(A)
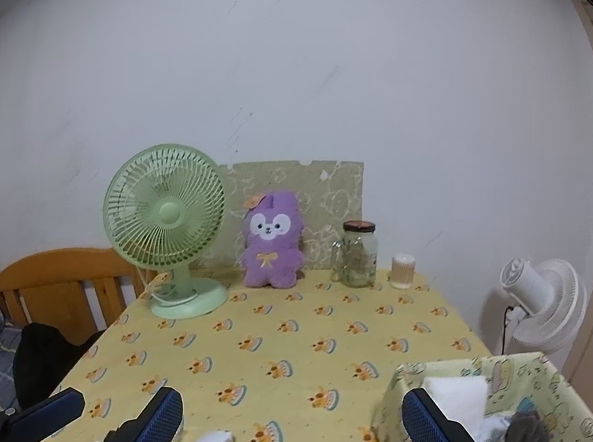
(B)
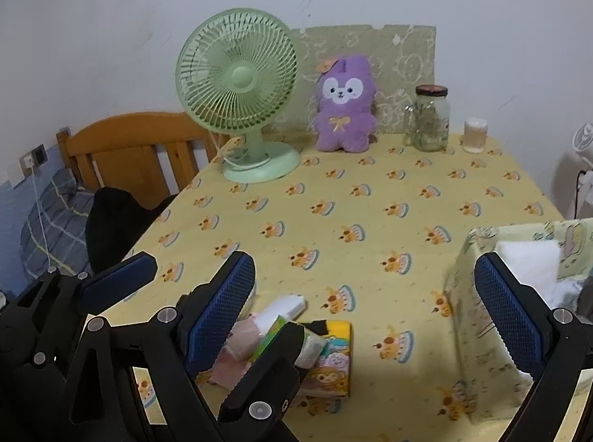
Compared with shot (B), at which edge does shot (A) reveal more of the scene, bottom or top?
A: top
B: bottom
A
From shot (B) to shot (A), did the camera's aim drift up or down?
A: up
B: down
A
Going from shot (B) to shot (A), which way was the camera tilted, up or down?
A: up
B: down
A
